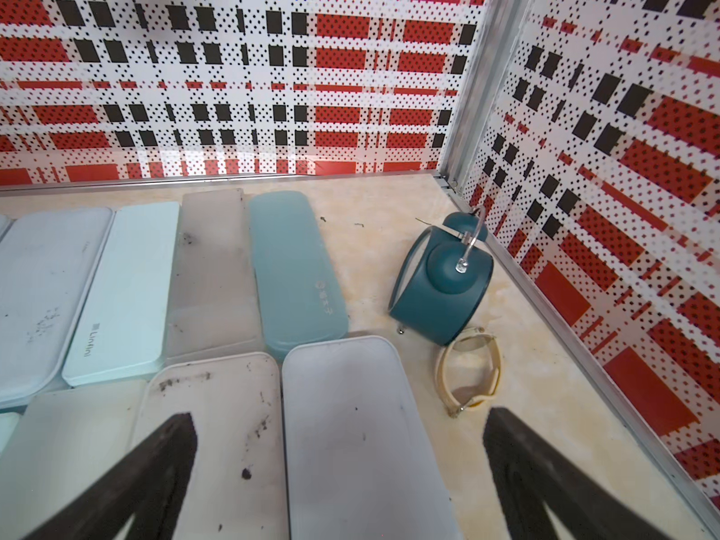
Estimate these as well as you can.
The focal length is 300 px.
Range to point [239, 132]?

43.6 cm.

What's the straight distance from point [477, 48] over to point [239, 132]?

35.3 cm.

How far is point [275, 245] from me, looking through this camera?

31.1 cm.

Point [4, 114] from point [275, 245], distance?

39.4 cm.

What's the camera depth reading for point [4, 114]?

34.3 cm.

Give me the range from the camera to point [477, 48].

42.8 cm.

Point [21, 105] is how far from the camera?

34.2 cm.

